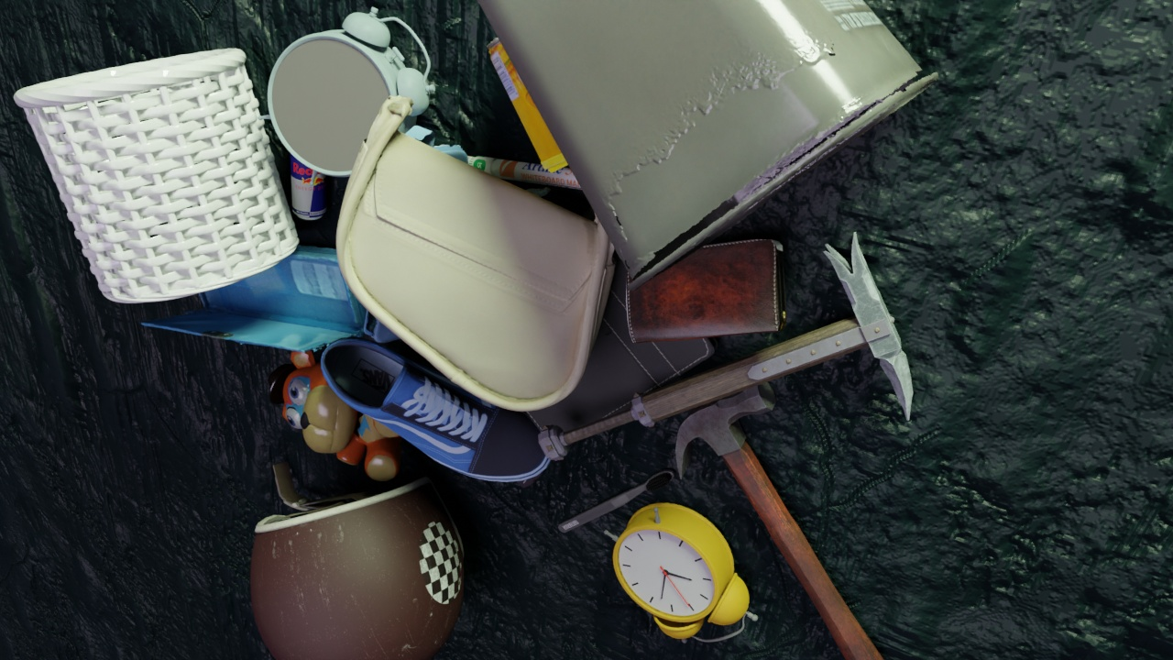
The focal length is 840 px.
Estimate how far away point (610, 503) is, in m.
0.83
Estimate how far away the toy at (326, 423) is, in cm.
90.1
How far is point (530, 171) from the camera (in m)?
0.70
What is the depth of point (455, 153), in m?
0.72
